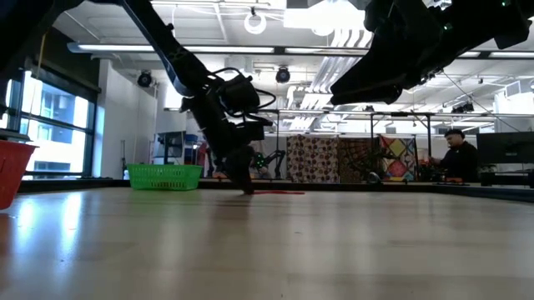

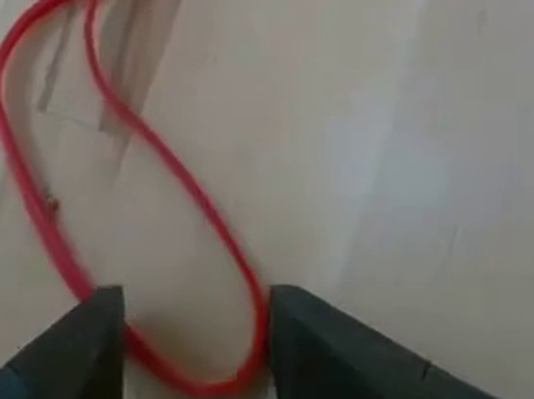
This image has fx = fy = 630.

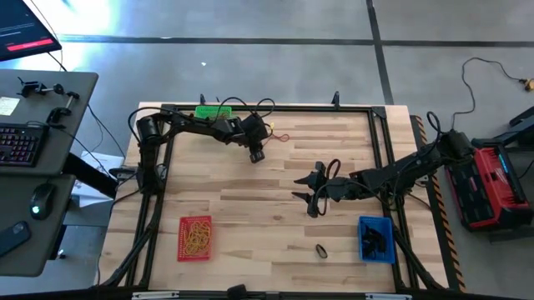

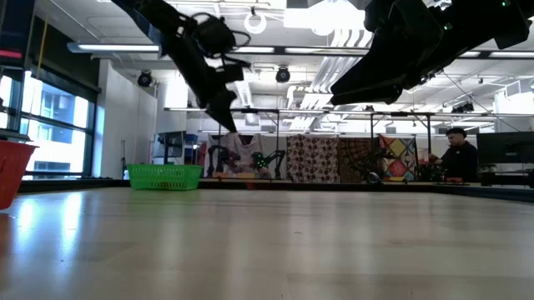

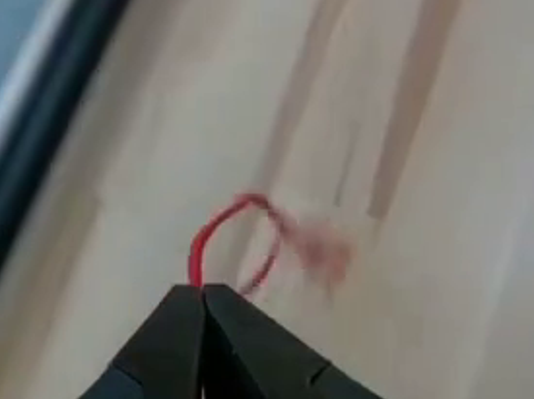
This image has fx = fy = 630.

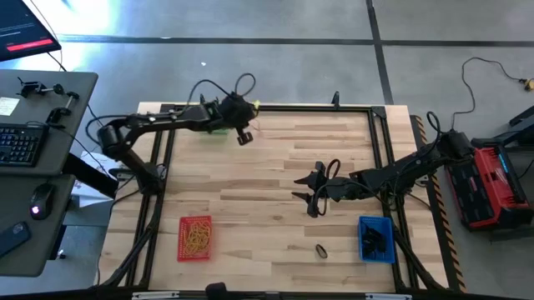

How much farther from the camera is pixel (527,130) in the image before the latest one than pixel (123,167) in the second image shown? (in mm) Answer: 144
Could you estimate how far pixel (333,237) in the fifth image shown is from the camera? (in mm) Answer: 238
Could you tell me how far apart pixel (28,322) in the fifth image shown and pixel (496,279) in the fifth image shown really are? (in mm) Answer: 173
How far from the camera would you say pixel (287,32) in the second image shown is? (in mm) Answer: 103
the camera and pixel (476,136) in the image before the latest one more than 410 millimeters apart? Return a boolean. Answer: False
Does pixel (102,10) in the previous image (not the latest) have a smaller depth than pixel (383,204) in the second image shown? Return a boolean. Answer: False
